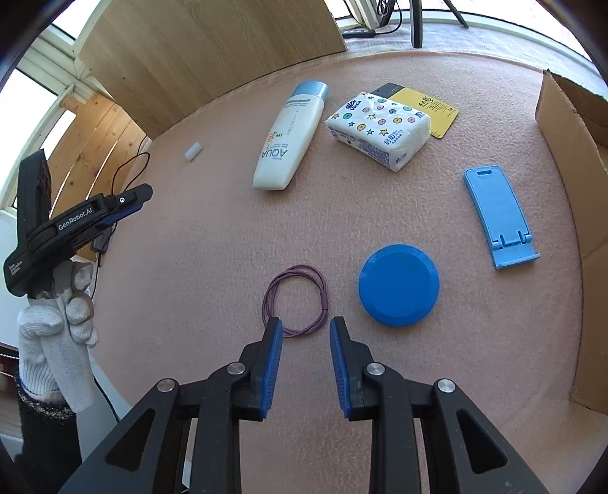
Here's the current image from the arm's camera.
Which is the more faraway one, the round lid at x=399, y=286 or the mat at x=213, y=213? The mat lies farther out.
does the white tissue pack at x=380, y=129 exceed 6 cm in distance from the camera Yep.
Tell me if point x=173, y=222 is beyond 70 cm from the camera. Nope.
